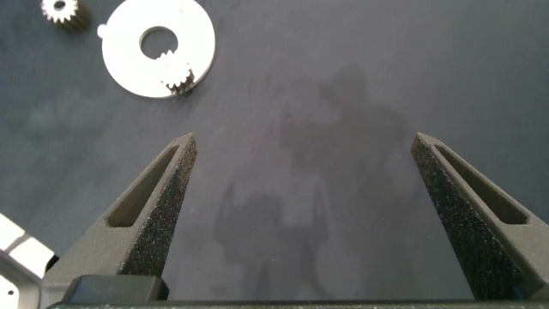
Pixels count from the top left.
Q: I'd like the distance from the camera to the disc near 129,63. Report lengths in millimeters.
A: Its depth is about 343 mm.
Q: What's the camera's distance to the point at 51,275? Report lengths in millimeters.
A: 66 mm.
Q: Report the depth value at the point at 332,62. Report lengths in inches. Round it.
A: Close to 14 in.
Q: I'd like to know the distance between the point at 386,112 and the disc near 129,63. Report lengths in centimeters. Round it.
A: Best guess: 33 cm.
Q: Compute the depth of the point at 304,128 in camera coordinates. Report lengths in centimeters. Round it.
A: It's roughly 35 cm from the lens.
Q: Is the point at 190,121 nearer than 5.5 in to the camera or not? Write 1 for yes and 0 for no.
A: 0
